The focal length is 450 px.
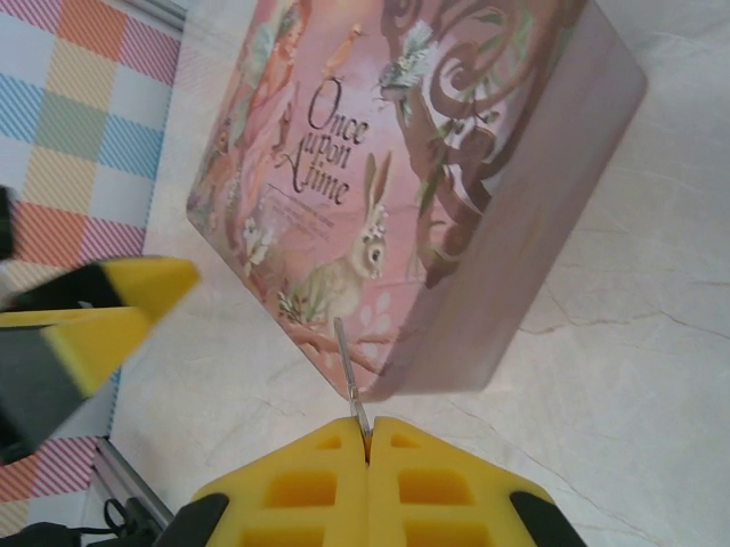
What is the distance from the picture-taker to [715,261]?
167mm

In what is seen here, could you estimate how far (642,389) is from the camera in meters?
0.177

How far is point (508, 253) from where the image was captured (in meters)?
0.180

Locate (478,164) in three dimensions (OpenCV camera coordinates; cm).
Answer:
(3.9, -3.7, 14.9)

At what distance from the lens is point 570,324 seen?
202mm

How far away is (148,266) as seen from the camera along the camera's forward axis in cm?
30.4

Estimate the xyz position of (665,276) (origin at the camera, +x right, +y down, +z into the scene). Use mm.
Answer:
(123, 1, 178)

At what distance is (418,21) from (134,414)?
2.053 feet

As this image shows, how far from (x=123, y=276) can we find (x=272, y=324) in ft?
0.419

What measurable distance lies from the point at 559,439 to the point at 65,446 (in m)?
0.770

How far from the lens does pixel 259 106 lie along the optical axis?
0.890 ft

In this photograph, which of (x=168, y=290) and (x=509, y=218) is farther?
(x=168, y=290)

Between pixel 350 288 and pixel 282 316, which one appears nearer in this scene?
pixel 350 288

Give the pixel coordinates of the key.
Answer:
(351,370)

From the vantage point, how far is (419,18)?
6.94 inches

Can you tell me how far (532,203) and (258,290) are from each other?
143 millimetres

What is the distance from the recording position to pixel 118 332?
20.3 centimetres

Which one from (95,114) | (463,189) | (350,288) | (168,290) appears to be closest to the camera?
(463,189)
